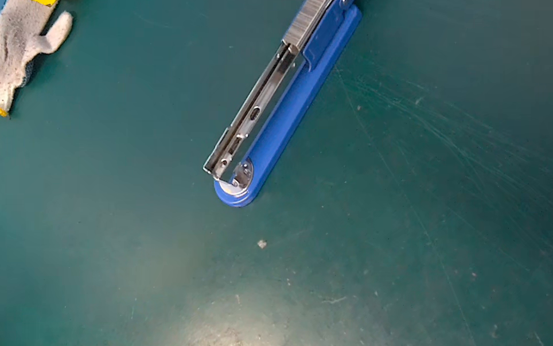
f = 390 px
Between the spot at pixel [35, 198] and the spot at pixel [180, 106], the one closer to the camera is the spot at pixel [180, 106].
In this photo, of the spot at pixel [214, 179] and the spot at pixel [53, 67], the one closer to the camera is the spot at pixel [214, 179].
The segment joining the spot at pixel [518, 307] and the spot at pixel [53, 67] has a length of 18.2 inches.
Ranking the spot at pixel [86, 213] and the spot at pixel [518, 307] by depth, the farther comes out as the spot at pixel [86, 213].
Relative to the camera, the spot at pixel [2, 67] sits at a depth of 17.5 inches.
